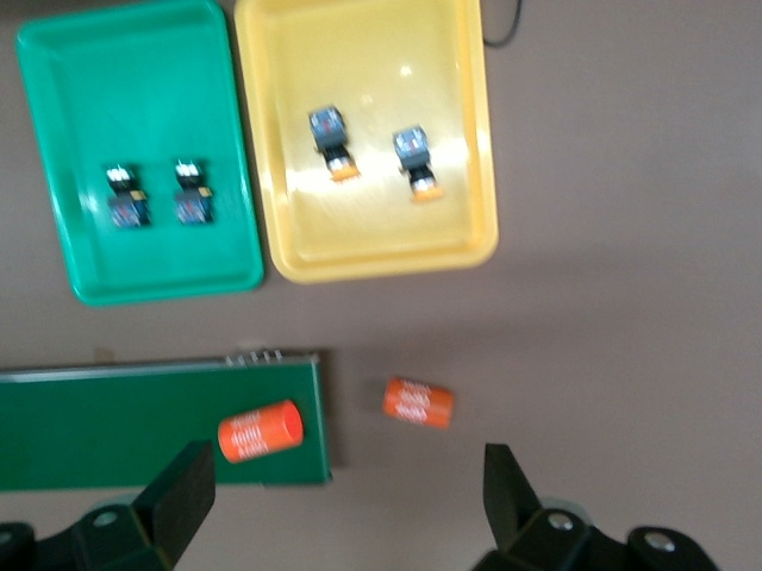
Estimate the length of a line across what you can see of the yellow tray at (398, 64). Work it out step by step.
Actual size: about 26.4 cm
Edges: (254, 142), (488, 123)
Size in the image = sqrt((488 - 254)^2 + (142 - 123)^2) = 235 px
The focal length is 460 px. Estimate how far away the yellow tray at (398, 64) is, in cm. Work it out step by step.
Distance from the camera = focal length * actual size / size in the image = 460 * 26.4 / 235 = 51.7 cm
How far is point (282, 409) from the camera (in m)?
0.526
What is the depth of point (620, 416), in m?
0.568
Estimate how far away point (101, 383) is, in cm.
54.5
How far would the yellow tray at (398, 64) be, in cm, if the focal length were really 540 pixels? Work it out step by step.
Distance from the camera = focal length * actual size / size in the image = 540 * 26.4 / 235 = 60.7 cm
